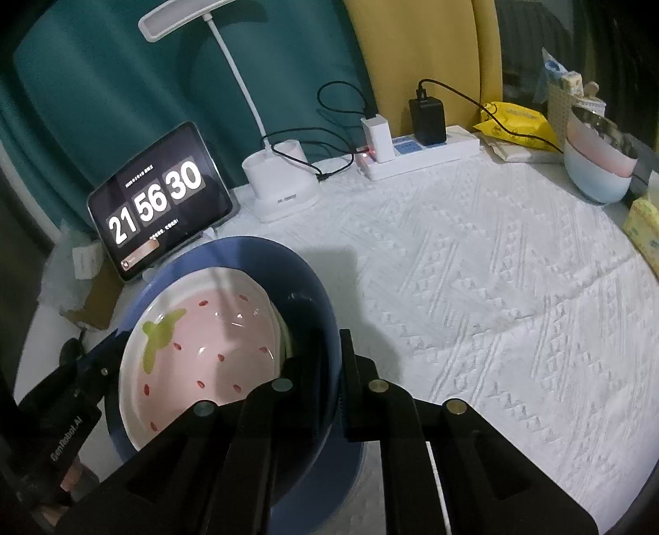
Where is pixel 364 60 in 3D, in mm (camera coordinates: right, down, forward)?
(54, -293, 264)

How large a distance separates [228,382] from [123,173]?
1.242ft

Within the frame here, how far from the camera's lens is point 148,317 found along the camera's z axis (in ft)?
0.452

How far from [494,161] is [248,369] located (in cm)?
39.3

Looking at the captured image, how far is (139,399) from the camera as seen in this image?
110mm

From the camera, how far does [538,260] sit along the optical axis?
0.183 metres

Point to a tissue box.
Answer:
(642, 222)

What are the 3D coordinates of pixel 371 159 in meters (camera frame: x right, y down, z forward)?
(0.063, -0.151, 0.324)

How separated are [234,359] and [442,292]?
6.86 inches

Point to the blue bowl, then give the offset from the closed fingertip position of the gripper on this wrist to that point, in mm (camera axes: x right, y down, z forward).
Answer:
(288, 263), offset (-21, -39, 0)

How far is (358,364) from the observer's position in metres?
0.093

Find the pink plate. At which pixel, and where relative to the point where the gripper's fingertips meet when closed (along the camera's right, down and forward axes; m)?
[205,350], offset (-0.087, 0.022, 0.031)

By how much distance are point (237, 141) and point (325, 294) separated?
362mm

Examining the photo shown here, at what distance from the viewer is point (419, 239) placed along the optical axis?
0.246 meters

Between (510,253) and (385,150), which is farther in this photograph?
(385,150)

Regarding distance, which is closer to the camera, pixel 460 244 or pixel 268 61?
pixel 460 244

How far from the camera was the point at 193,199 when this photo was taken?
33.9cm

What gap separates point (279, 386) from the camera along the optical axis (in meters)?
0.078

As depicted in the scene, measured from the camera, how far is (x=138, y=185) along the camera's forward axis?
12.13 inches

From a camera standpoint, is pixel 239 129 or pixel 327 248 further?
pixel 239 129
